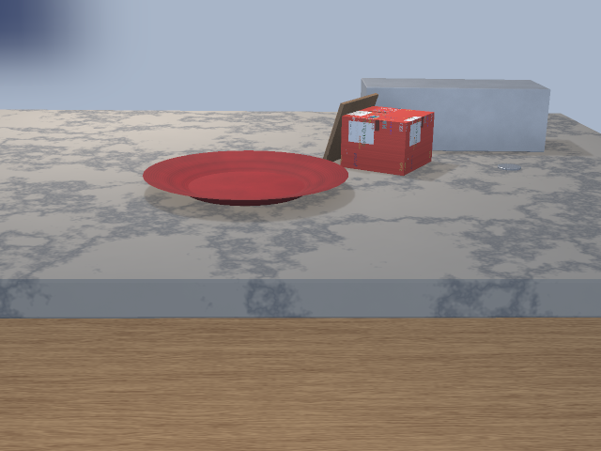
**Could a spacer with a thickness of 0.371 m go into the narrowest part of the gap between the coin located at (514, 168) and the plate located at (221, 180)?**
no

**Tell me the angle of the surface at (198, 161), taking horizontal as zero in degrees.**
16

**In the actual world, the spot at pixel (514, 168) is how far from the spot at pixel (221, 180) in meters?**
0.324

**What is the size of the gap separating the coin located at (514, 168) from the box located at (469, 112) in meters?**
0.072

